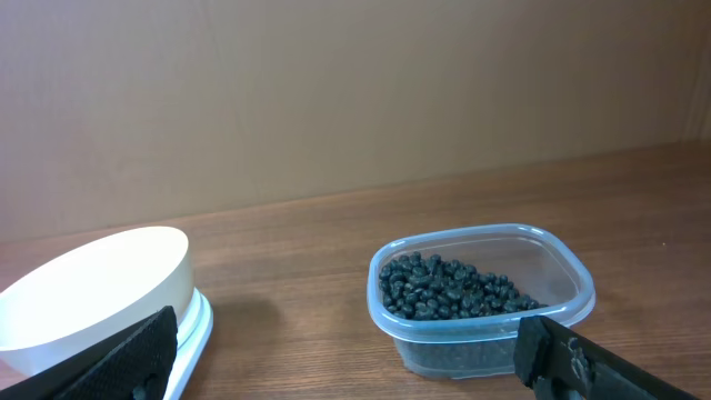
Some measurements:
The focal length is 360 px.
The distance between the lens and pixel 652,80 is 53.9 cm.
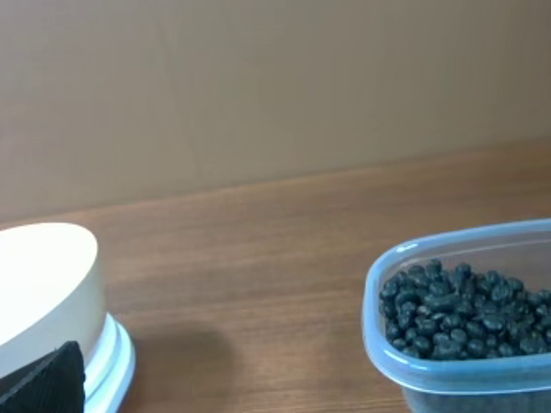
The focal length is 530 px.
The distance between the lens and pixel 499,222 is 45.1 cm.
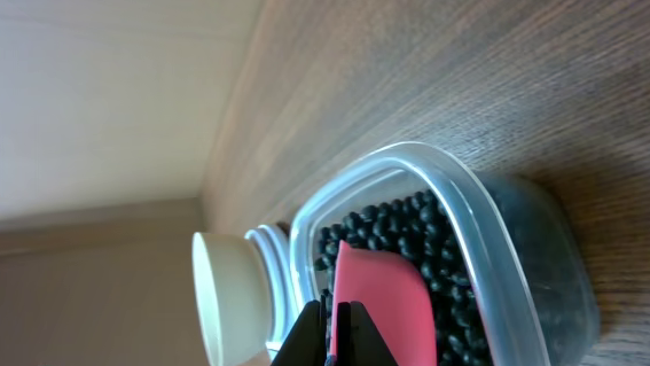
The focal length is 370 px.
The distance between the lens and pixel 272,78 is 45.8 cm.
